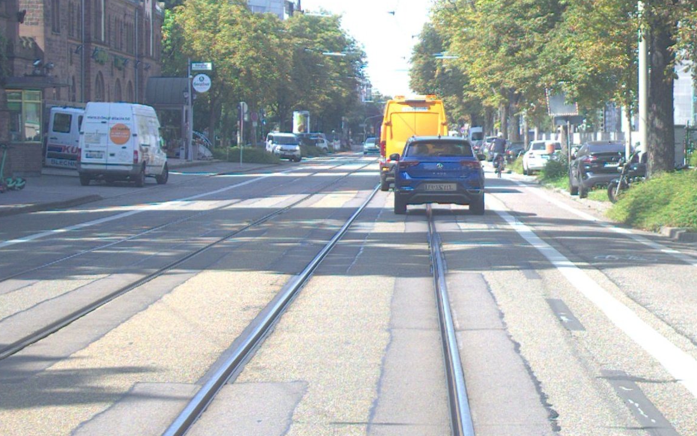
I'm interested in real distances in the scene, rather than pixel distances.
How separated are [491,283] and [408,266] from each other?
3.05 m

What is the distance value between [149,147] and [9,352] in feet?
163

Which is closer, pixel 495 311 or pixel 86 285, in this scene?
pixel 495 311

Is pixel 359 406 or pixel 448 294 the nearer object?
pixel 359 406

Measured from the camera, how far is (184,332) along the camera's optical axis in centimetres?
1561

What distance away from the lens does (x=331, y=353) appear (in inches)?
562

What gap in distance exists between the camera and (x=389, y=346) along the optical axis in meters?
14.7

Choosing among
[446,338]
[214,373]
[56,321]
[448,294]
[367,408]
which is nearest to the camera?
[367,408]

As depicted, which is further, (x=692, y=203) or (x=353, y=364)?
(x=692, y=203)

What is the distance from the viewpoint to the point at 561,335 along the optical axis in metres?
15.5

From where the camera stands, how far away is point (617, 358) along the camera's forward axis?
14038 millimetres

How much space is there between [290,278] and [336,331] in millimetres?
5838

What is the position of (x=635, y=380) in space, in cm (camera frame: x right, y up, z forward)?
(179, -100, 1282)

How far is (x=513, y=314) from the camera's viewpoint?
57.4 feet

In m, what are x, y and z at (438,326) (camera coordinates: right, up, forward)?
(0.72, -0.85, 16.32)

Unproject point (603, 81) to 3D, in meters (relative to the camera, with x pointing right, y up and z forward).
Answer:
(7.61, 4.03, 61.27)

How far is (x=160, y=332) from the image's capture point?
616 inches

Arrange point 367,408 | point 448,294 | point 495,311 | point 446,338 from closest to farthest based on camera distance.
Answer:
point 367,408, point 446,338, point 495,311, point 448,294

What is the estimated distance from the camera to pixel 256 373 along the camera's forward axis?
42.7 ft

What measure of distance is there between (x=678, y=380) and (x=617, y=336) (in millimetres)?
2742

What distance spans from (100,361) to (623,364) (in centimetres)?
347

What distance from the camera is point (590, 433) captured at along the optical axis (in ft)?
34.6

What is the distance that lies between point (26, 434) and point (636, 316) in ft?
26.2
